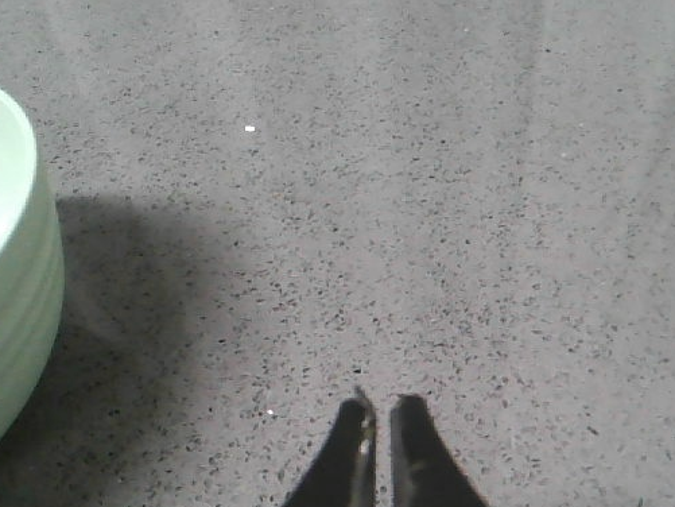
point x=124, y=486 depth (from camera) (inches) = 9.3
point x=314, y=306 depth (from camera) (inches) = 11.2
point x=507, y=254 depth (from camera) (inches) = 11.5
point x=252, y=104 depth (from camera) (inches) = 15.9
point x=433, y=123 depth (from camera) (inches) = 14.5
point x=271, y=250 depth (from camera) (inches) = 12.3
